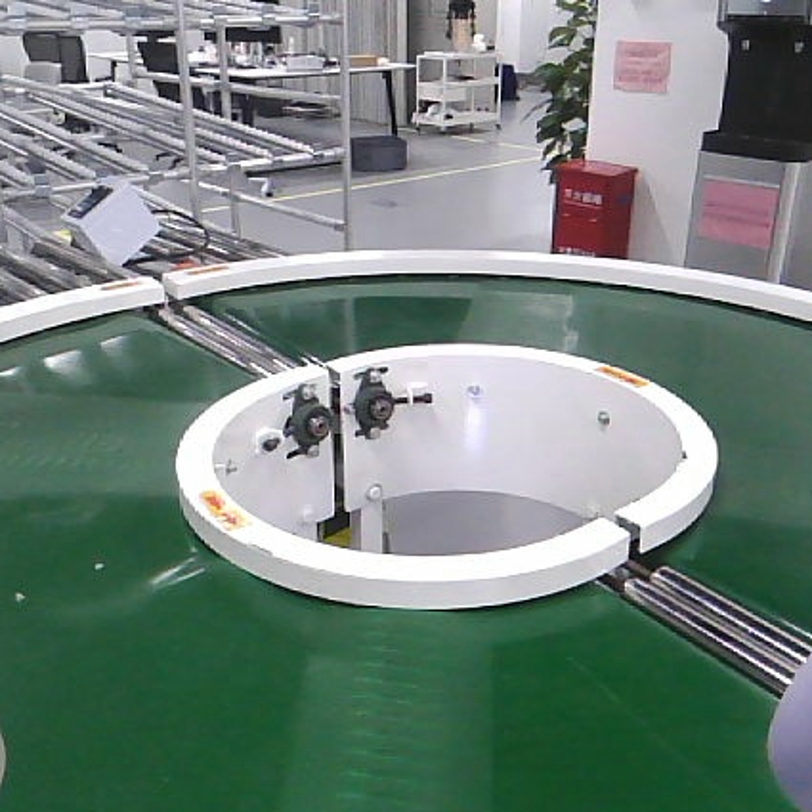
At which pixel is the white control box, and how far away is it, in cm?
(121, 218), 208.0 cm
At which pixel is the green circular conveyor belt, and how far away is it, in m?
(192, 728), 0.740 m
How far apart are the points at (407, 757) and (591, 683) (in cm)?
17.5
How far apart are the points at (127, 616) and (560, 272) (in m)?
1.209
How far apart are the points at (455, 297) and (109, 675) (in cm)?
123.4
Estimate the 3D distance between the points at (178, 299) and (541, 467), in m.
0.750
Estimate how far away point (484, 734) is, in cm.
73.3
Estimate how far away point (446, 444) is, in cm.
142.4
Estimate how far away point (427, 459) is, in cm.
143.7
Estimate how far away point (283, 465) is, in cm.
129.0
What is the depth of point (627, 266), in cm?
177.8
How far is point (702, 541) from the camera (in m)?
0.992
